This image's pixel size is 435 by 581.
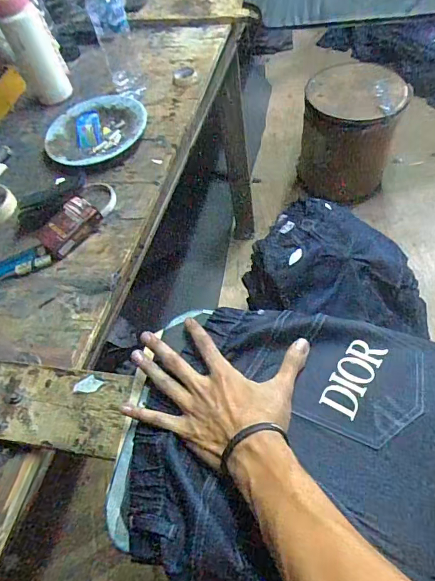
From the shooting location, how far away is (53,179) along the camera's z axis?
2.432ft

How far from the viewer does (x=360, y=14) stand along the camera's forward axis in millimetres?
868

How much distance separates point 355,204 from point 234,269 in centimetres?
55.7

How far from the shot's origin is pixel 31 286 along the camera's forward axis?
62.4 centimetres

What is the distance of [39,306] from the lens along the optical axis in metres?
0.60

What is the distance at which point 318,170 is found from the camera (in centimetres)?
183.1

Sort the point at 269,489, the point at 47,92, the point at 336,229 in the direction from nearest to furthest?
the point at 269,489
the point at 47,92
the point at 336,229

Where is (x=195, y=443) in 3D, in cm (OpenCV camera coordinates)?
(-2.1, 14.8, 40.1)

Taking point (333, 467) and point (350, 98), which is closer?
point (333, 467)

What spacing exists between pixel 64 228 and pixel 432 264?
1381 mm

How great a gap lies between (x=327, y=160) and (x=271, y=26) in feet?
2.66

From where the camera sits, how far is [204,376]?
0.43 meters

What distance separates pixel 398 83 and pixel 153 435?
1.56m

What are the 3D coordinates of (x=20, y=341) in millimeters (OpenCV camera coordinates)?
(-269, 69, 570)

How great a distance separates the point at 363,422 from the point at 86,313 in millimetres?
382

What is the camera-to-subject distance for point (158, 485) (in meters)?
0.39

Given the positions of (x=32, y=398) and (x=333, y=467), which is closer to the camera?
(x=333, y=467)

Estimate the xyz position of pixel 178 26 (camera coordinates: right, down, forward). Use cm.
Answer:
(-9.3, -63.4, 99.9)

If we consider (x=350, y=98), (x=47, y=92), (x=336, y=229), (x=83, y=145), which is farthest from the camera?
(x=350, y=98)

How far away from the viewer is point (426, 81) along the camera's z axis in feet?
7.07

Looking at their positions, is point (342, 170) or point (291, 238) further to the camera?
point (342, 170)

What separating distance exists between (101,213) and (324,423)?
0.48 m

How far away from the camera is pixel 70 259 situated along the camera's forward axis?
641mm
